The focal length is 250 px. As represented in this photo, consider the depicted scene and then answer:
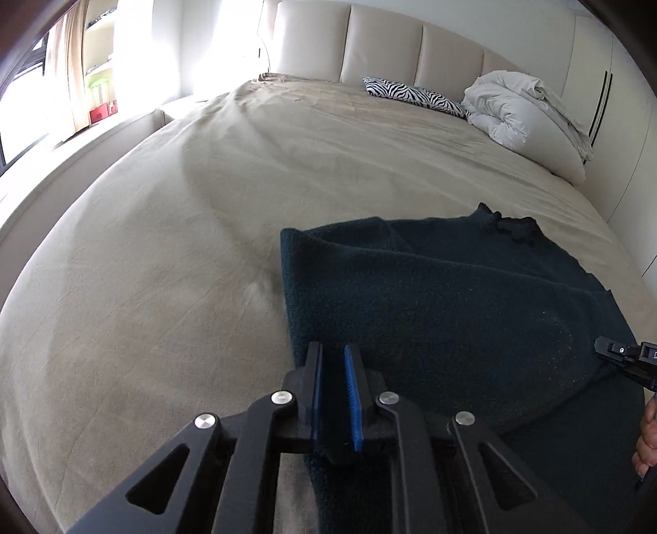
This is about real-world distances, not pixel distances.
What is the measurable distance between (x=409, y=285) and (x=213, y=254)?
13.9 cm

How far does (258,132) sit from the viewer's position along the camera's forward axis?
35.4 cm

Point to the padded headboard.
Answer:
(386, 46)

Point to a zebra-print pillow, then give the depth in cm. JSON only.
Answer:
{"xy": [414, 96], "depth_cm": 101.6}

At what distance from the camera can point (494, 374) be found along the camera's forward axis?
4.94 inches

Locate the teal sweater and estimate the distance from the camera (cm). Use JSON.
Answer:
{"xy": [451, 295], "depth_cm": 16.0}

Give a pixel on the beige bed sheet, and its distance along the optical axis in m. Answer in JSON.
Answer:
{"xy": [163, 247], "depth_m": 0.165}

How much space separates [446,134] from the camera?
2.081 ft

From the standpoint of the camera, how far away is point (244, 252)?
0.567ft

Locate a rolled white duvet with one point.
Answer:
(521, 110)

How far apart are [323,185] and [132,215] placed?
202 millimetres

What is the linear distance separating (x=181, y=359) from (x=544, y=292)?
0.969 ft

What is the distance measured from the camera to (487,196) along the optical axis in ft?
1.05

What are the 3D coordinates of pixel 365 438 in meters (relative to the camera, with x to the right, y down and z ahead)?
(0.011, 0.048, 0.066)

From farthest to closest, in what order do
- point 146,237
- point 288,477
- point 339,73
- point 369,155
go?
1. point 339,73
2. point 369,155
3. point 146,237
4. point 288,477

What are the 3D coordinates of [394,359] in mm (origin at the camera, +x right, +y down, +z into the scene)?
(36, 43, 130)

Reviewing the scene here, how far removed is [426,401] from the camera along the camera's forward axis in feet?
0.38

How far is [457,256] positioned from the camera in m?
0.20

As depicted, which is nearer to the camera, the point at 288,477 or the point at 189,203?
the point at 288,477

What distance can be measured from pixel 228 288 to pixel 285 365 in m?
0.06

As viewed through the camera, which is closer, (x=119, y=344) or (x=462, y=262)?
(x=119, y=344)

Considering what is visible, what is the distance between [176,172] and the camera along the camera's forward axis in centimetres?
24.5
